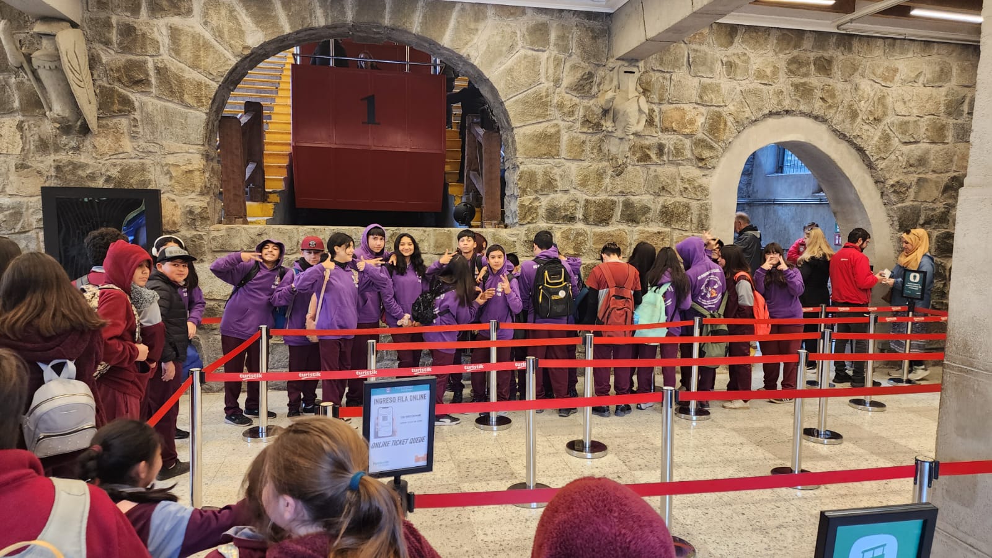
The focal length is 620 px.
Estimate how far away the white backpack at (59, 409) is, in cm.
233.6
